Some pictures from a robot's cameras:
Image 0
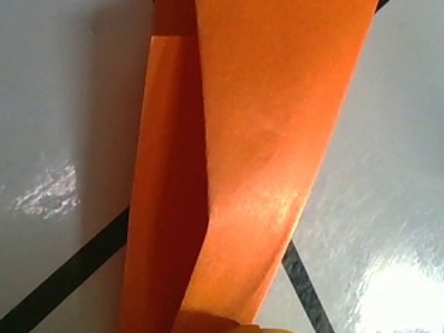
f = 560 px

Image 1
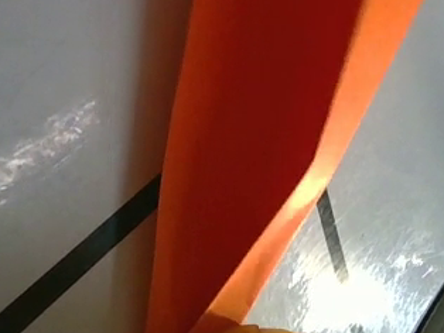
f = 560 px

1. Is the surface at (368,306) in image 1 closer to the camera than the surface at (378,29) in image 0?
no
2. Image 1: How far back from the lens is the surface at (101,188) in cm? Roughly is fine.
7
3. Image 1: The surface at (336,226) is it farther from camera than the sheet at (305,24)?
yes
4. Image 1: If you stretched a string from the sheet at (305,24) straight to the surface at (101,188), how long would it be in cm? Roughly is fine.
3
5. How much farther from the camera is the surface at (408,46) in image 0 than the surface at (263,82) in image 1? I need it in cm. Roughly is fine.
4
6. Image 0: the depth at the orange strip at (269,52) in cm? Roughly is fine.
8
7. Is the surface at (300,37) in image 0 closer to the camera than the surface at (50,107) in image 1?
no
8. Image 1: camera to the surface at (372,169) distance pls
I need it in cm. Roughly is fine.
12
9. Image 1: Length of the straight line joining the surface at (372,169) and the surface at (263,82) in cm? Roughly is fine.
6
